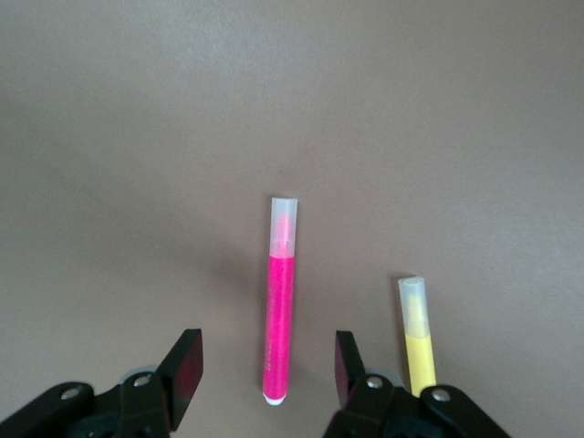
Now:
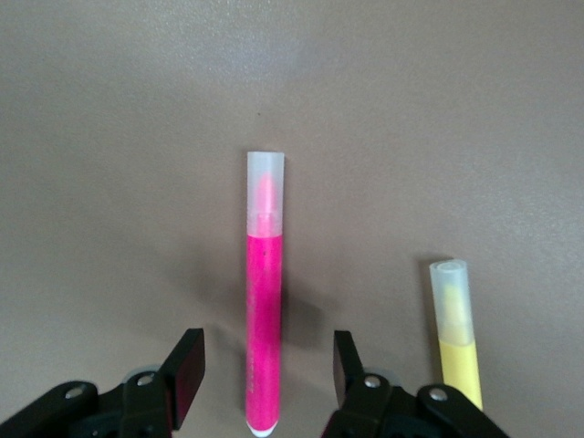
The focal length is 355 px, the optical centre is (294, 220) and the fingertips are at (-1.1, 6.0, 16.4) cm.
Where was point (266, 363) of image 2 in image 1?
[280, 350]
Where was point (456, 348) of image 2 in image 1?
[417, 339]
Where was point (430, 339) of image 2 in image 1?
[398, 334]
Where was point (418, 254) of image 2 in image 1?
[390, 271]
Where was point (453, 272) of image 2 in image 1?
[414, 285]
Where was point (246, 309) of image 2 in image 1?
[267, 308]
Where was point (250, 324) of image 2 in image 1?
[269, 320]
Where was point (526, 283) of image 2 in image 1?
[467, 294]
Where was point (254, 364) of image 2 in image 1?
[271, 350]
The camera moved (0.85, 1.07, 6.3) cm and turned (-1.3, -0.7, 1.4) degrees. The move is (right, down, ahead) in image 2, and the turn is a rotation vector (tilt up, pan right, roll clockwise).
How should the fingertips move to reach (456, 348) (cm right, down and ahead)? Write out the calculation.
Same point in image 1: (417, 339)
Lens distortion: small
Without the rotation = (417, 339) rotated by (1.3, 0.7, -1.4) degrees = (424, 328)
Parallax in x = 424 - 456 = -32 px
Pixels from centre = 424 - 294 = 130 px
Depth = (focal length × move right - pixels from centre × move ahead) / parallax = (355 × 0.85 - 130 × 6.3) / (-32) = (301.75 - 819) / (-32) = -517.25 / (-32) = 16.2 cm
Right of the camera = (x - centre x) × depth / focal length = (456 - 294) × 16.2 / 355 = 7.4 cm
Down from the camera = (y - centre y) × depth / focal length = (348 - 220) × 16.2 / 355 = 5.8 cm
From the fingertips = (right, down, depth) - fingertips = (7.4, 5.8, 16.2) - (-1.1, 6.0, 16.4) = (8.5, -0.2, -0.2) cm
Would the fingertips close on that exact spot? no
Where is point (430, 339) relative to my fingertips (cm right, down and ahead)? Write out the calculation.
Same point in image 1: (398, 334)
Lens distortion: small
Without the rotation = (398, 334) rotated by (1.3, 0.7, -1.4) degrees = (405, 323)
Parallax in x = 405 - 430 = -25 px
Pixels from centre = 405 - 294 = 111 px
Depth = (focal length × move right - pixels from centre × move ahead) / parallax = (355 × 0.85 - 111 × 6.3) / (-25) = (301.75 - 699.3) / (-25) = -397.55 / (-25) = 15.9 cm
Right of the camera = (x - centre x) × depth / focal length = (430 - 294) × 15.9 / 355 = 6.1 cm
Down from the camera = (y - centre y) × depth / focal length = (339 - 220) × 15.9 / 355 = 5.3 cm
From the fingertips = (right, down, depth) - fingertips = (6.1, 5.3, 15.9) - (-1.1, 6.0, 16.4) = (7.2, -0.7, -0.5) cm
Would the fingertips close on that exact spot? no
